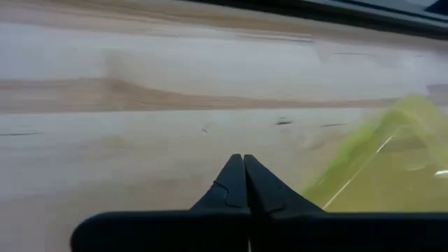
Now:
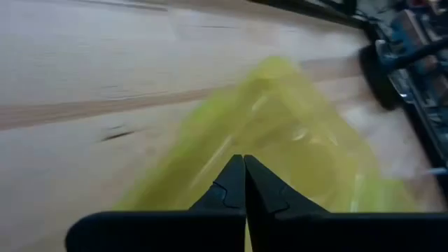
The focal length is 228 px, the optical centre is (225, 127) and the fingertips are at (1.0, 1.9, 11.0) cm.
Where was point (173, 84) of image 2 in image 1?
[316, 95]
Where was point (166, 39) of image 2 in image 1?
[311, 64]
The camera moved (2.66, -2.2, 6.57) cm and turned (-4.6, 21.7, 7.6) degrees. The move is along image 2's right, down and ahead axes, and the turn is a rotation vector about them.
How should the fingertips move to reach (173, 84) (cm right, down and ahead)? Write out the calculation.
In image 1: (316, 95)
Lens distortion: small
Without the rotation = (316, 95) rotated by (4.6, -21.7, -7.6) degrees = (220, 73)
Shift in x = 220 - 173 = 47 px
Pixels from centre = 220 - 225 = -5 px
Depth = (focal length * move right - pixels from centre * move ahead) / shift = (228 * 2.66 - (-5) * 6.57) / 47 = (606.48 - (-32.85)) / 47 = 639.33 / 47 = 13.6 cm
Right of the camera = (x - centre x) * depth / focal length = (173 - 225) * 13.6 / 228 = -3.1 cm
Down from the camera = (y - centre y) * depth / focal length = (84 - 127) * 13.6 / 228 = -2.6 cm
Offset = (right, down, depth) - fingertips = (-3.1, -2.6, 13.6) - (1.0, 1.9, 11.0) = (-4.1, -4.5, 2.6) cm
Would closing now pinch that exact spot? no
